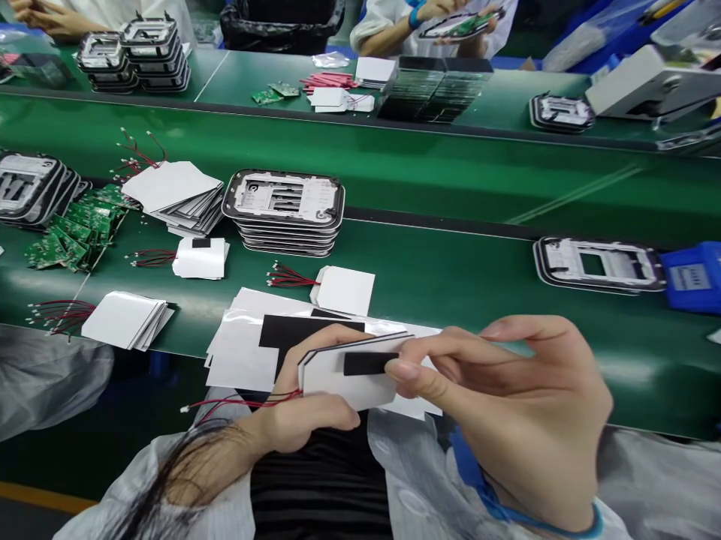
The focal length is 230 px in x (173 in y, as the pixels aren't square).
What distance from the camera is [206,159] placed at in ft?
1.321

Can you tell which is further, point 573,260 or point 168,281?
point 573,260

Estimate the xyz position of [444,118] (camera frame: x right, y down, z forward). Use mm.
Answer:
(176, -465, 643)

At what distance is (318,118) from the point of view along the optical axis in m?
0.548

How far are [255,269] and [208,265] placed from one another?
7.9cm

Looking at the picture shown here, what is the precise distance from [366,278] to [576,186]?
81.7 cm

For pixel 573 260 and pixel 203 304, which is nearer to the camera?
pixel 203 304

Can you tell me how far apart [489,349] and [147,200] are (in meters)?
0.377

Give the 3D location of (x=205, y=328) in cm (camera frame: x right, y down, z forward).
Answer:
(-23.2, 12.2, 30.6)

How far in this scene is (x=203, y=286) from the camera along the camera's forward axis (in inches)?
12.73

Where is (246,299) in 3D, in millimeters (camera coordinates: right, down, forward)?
(-175, 63, 336)

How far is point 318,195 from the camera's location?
0.329 m

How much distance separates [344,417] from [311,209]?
28.8cm

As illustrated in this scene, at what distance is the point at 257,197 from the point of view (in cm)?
32.2

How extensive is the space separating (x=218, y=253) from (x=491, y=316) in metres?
1.197

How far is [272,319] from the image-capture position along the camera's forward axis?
0.331 metres

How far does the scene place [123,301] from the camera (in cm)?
23.9

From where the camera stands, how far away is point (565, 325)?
15.7 cm

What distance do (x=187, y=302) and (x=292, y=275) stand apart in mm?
182

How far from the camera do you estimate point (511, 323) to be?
0.157 metres

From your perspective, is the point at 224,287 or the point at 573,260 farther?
the point at 573,260
